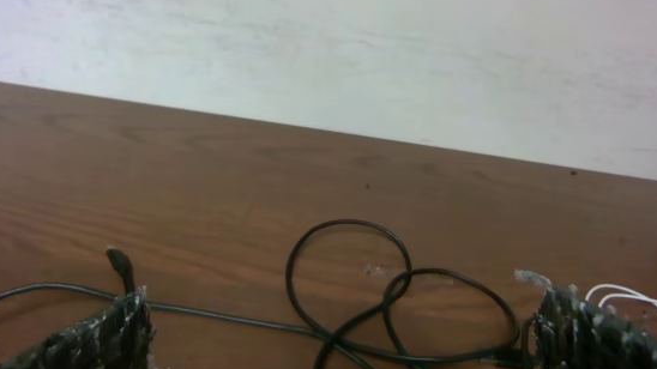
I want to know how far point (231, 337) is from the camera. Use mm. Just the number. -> 278
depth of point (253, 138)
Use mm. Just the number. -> 561
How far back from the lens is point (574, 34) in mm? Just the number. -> 516
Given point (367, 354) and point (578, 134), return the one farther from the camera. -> point (578, 134)
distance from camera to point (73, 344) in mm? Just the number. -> 74
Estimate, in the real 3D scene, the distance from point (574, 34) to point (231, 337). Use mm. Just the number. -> 562
